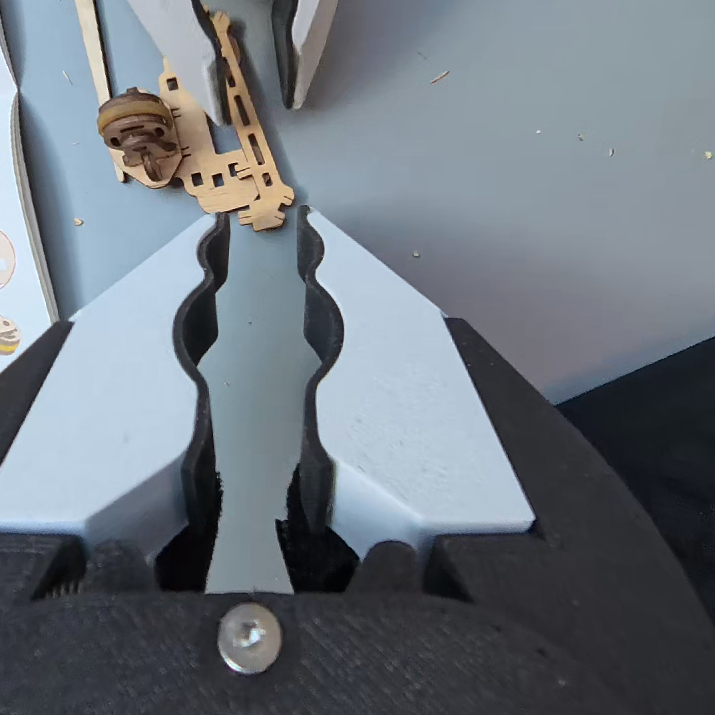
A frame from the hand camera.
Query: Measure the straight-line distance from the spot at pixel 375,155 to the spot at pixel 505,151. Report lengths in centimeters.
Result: 4.0
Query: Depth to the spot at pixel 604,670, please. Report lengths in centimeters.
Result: 6.2
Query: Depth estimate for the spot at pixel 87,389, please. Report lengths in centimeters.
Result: 7.8
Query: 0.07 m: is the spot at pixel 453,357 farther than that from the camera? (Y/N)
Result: Y
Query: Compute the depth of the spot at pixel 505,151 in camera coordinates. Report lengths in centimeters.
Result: 16.8
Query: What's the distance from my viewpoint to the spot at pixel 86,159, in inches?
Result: 6.2
